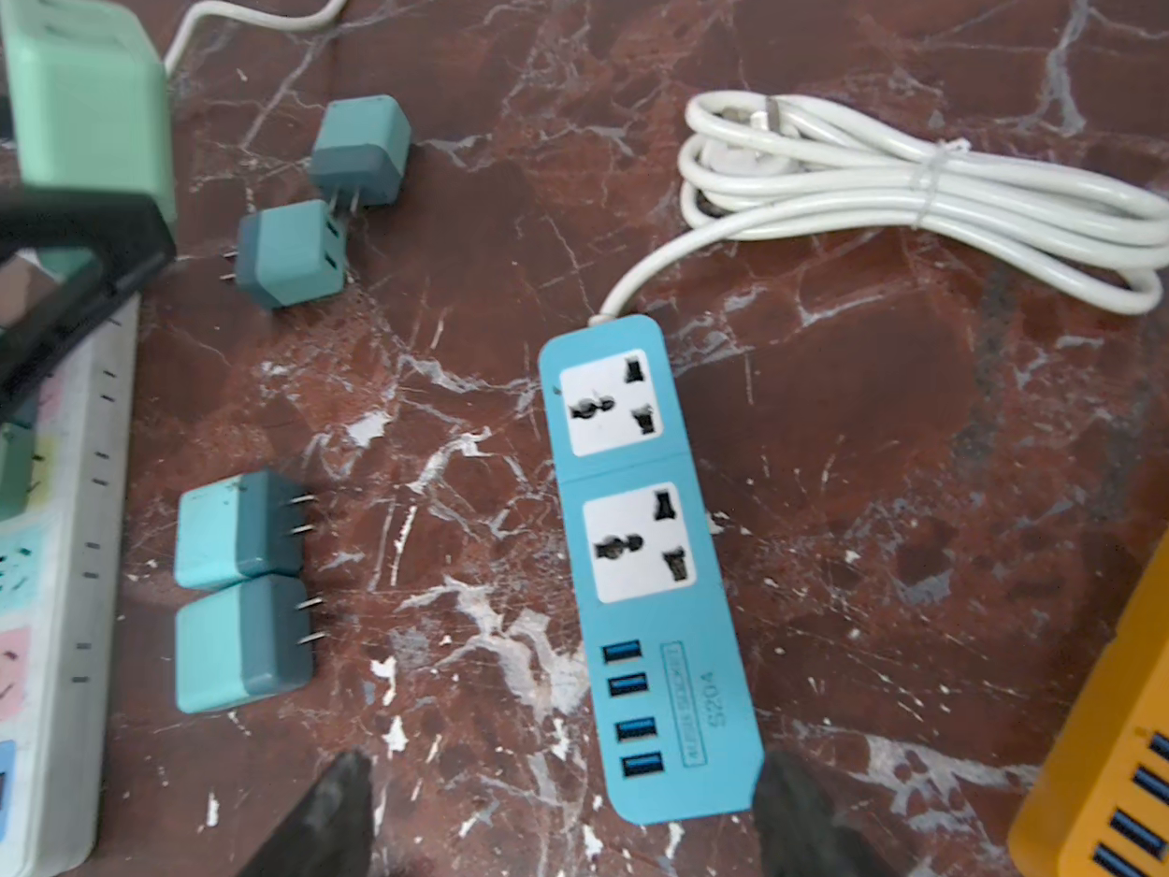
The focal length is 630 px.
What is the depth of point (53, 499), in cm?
28.9
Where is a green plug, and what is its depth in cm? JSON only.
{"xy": [83, 86], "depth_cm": 12.2}
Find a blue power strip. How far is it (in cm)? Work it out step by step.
Pixel: (639, 572)
Edge pixels: (574, 582), (715, 558)
Size in pixels = sqrt((715 - 574)^2 + (582 - 558)^2) = 143 px
True size: about 4.8 cm
Distance = focal length * true size / size in pixels = 630 * 4.8 / 143 = 21.1 cm
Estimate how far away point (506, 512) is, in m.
0.266
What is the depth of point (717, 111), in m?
0.260
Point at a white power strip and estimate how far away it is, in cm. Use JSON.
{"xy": [3, 691], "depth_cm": 26.3}
